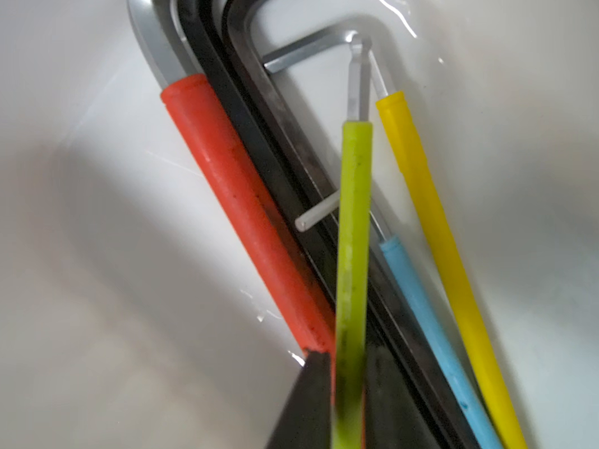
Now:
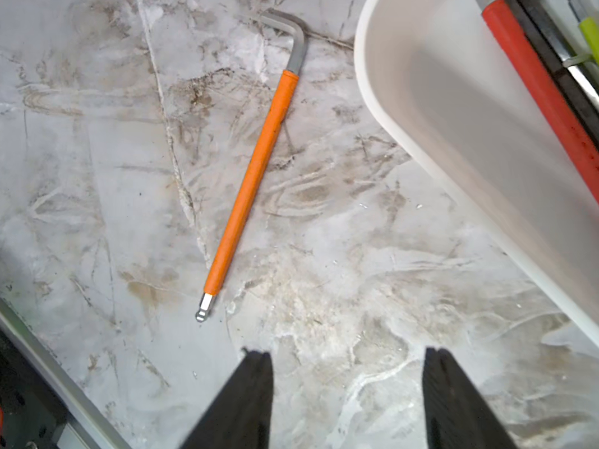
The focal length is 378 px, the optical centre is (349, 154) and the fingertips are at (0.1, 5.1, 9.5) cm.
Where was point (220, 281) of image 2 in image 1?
out of view
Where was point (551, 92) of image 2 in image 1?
[282, 260]
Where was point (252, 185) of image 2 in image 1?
out of view
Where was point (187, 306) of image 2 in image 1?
out of view
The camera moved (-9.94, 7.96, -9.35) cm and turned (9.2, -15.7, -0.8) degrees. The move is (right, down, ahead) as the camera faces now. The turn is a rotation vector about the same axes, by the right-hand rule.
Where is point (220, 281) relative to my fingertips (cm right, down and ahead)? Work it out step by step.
Same point in image 1: out of view, so can't triangulate
Estimated depth ≈ 26.9 cm
Right of the camera ≈ -9.2 cm
Down from the camera ≈ 8.4 cm
From the fingertips = (right, down, depth) − fingertips = (-9.2, 8.4, 26.9) − (0.1, 5.1, 9.5) = (-9.3, 3.3, 17.4) cm
Would the fingertips close on that exact spot? no
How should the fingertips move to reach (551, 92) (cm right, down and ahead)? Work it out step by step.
Same point in image 1: (282, 260)
Lens distortion: small
With the camera's turn undone = (282, 260) rotated by (-9.2, 15.7, 0.8) degrees = (384, 328)
Parallax in y = 328 − 92 = 236 px
Pixels from centre = 328 − 154 = 174 px
Depth = (focal length × move down − pixels from centre × move ahead) / parallax = (378 × 7.96 − 174 × (-9.35)) / 236 = (3008.88 − (-1626.9)) / 236 = 4635.78 / 236 = 19.6 cm
Right of the camera ≈ 10.4 cm
Down from the camera ≈ -3.0 cm
From the fingertips = (right, down, depth) − fingertips = (10.4, -3.0, 19.6) − (0.1, 5.1, 9.5) = (10.3, -8.1, 10.1) cm
Would the fingertips close on that exact spot? no
